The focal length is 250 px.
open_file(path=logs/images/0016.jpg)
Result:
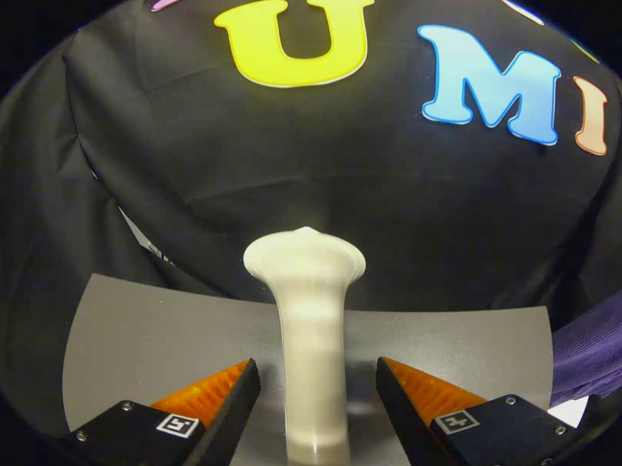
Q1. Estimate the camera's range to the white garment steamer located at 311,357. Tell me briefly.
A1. Somewhere near 5.2 inches.

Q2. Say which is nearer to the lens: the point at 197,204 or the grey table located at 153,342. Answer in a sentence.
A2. The grey table located at 153,342 is nearer.

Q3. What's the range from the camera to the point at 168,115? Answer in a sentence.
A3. I'd say 17.8 inches.

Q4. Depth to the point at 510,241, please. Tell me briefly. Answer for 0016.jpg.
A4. Roughly 25.7 inches.

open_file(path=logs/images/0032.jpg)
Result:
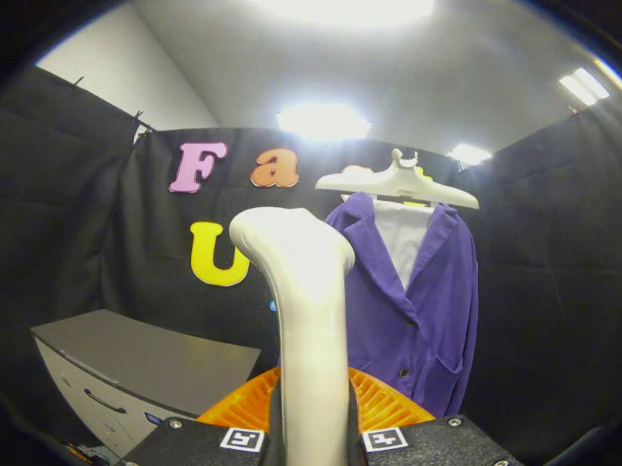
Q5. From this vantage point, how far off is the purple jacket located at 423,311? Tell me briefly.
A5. 16.7 inches or so.

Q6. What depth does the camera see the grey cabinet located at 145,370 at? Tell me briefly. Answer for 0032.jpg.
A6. Roughly 13.1 inches.

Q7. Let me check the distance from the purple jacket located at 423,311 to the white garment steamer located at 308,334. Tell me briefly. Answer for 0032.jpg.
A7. About 15.8 inches.

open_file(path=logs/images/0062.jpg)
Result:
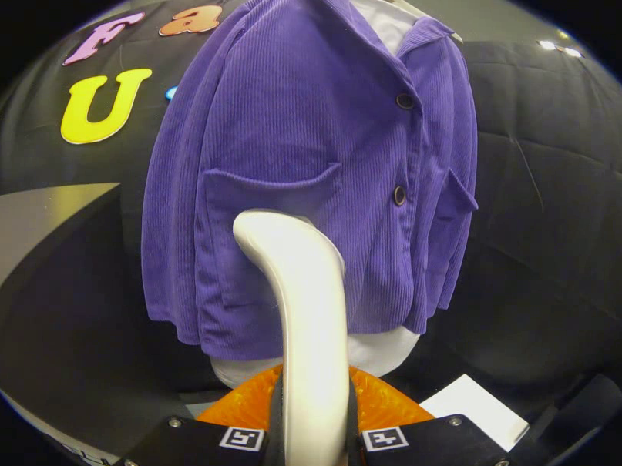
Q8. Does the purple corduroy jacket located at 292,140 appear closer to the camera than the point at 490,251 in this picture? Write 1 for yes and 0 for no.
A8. 1

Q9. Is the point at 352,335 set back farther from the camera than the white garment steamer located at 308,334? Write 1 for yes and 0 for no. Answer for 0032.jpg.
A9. 1

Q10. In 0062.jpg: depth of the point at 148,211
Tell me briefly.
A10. Roughly 9.1 inches.

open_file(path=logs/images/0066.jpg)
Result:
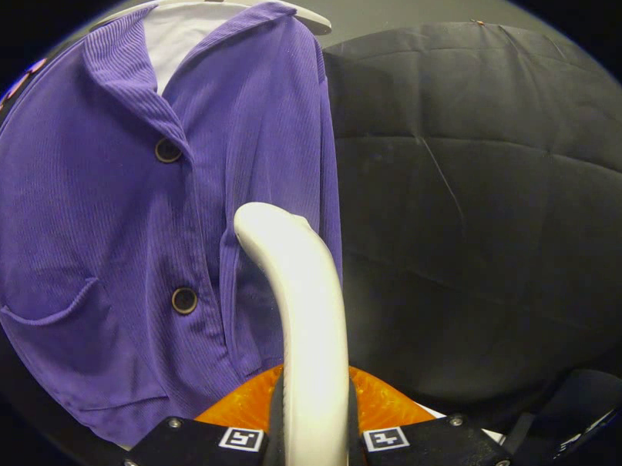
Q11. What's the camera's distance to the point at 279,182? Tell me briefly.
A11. Depth: 7.4 inches.

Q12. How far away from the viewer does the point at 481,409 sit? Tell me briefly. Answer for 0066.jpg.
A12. Around 16.7 inches.

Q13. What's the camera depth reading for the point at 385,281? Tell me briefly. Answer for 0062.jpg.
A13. About 10.3 inches.

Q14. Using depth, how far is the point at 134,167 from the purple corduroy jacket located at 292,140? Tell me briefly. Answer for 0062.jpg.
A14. ~26.5 inches

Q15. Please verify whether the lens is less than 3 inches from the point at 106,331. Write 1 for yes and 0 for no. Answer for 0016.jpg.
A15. 0

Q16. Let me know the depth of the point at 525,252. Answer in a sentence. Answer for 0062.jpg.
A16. It's 19.9 inches away.

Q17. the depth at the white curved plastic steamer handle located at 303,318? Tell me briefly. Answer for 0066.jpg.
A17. Roughly 4.5 inches.

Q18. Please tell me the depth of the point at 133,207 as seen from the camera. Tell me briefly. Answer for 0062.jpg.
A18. About 25.6 inches from the camera.

